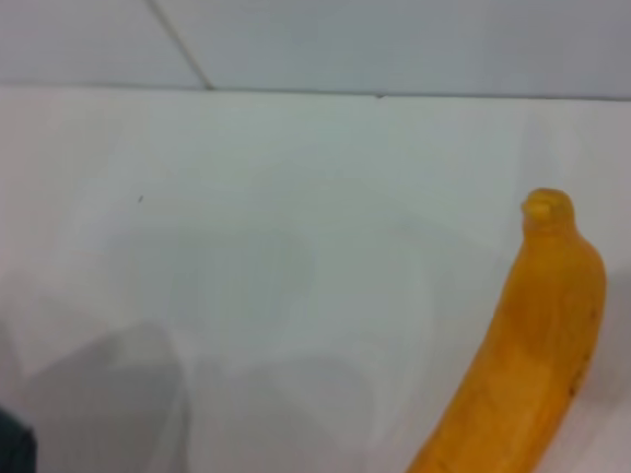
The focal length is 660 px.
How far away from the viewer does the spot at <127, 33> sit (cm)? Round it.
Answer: I'd say 39 centimeters.
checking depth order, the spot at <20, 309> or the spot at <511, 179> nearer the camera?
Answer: Pretty sure it's the spot at <511, 179>.
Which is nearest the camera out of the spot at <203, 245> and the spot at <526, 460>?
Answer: The spot at <526, 460>.
